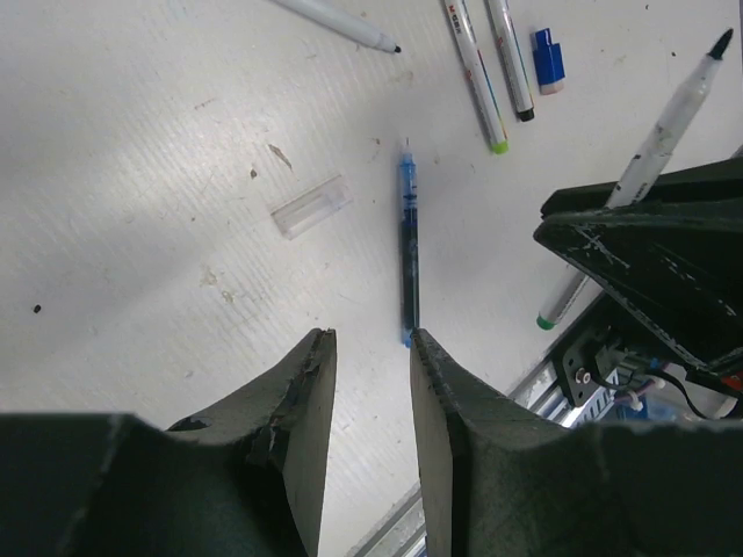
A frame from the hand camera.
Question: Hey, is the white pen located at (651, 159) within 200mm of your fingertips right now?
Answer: yes

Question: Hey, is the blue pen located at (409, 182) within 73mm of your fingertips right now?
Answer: no

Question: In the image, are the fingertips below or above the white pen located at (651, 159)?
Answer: below

